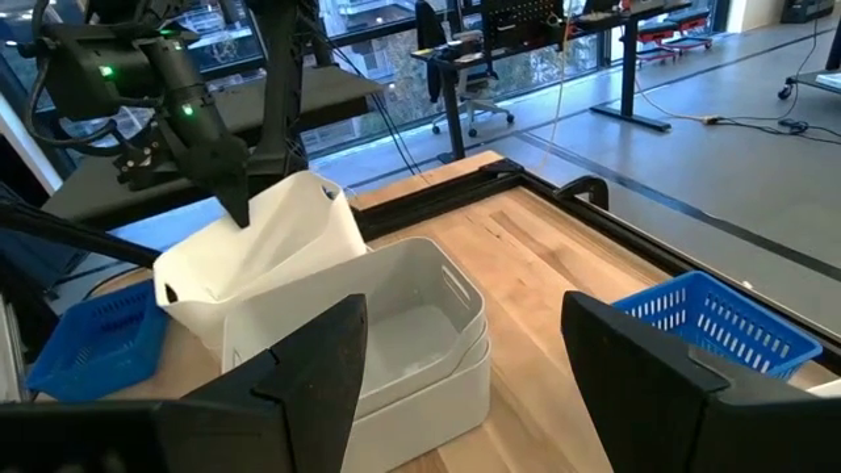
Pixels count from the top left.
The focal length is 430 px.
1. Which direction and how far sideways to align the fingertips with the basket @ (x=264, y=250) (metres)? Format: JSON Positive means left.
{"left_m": 0.206}
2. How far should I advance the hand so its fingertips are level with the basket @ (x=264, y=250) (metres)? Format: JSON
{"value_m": 0.371}
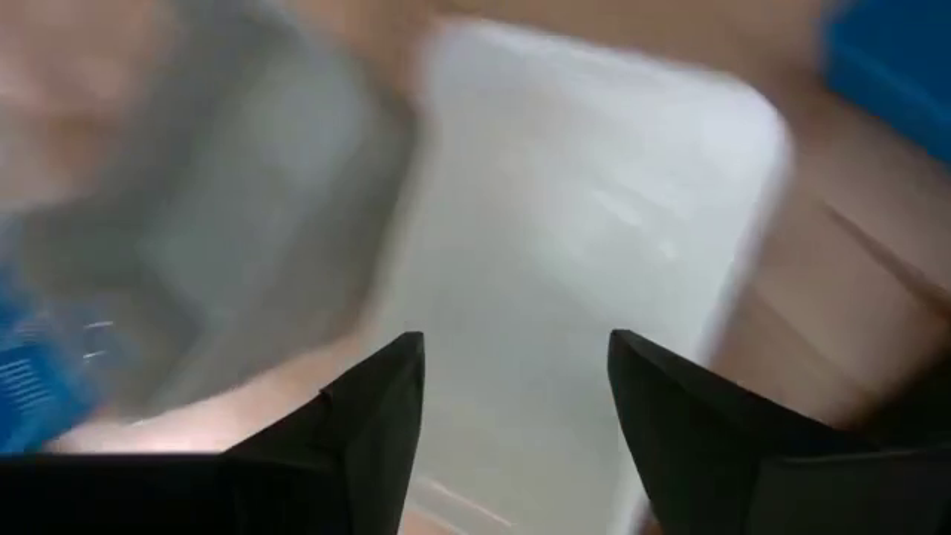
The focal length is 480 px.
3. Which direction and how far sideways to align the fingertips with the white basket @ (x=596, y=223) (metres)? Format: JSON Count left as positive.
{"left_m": -0.058}
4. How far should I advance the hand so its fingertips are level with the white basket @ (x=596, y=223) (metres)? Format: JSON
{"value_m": 0.177}
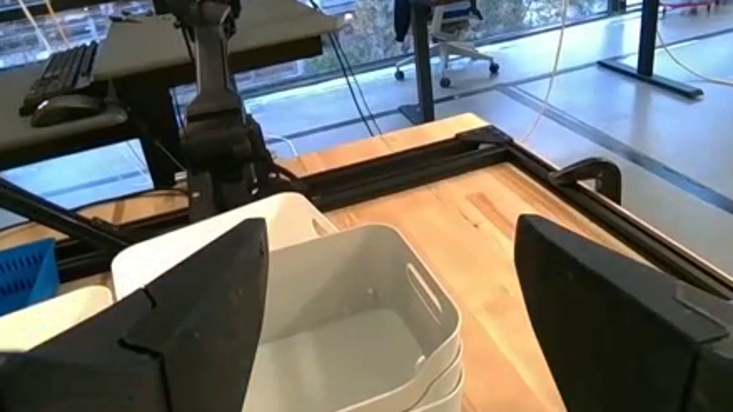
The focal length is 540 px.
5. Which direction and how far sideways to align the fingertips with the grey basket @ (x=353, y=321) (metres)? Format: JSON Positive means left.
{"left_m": 0.005}
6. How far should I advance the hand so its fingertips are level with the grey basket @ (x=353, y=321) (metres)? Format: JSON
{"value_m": 0.299}
